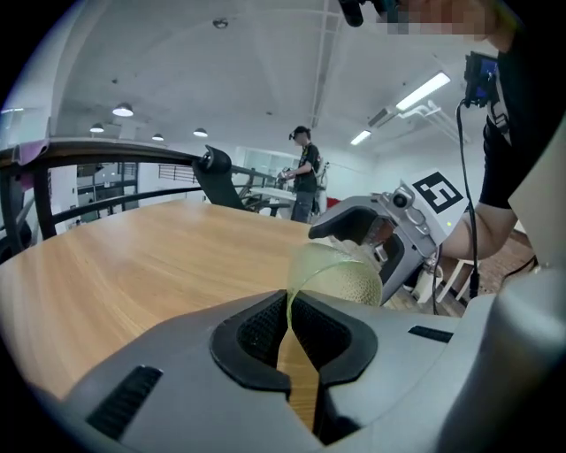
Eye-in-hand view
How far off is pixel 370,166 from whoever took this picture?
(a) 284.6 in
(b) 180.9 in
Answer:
b
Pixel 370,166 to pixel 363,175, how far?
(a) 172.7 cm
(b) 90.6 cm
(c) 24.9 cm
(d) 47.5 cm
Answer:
d
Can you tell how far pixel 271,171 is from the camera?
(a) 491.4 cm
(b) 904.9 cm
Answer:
a
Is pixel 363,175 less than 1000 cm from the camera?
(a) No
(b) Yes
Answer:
b
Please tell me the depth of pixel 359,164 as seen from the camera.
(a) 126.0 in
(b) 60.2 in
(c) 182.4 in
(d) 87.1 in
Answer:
c
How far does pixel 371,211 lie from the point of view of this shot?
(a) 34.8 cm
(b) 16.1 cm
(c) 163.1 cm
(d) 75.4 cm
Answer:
b
